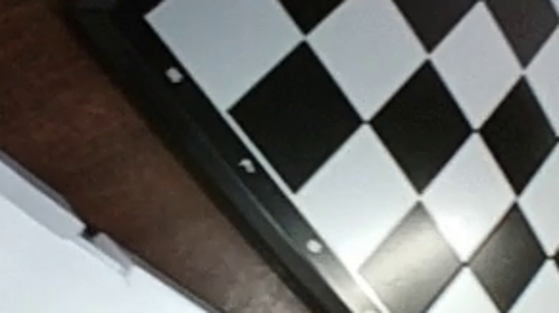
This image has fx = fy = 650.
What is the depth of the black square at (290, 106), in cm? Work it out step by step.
True size ~ 3.0 cm
Edges: (265, 76), (330, 154)
Size in pixels = sqrt((330 - 265)**2 + (154 - 76)**2) = 102 px
Depth = focal length * true size / size in pixels = 650 * 3.0 / 102 = 19.1 cm
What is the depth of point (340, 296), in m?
0.19
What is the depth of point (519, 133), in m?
0.22
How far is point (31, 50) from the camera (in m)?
0.17
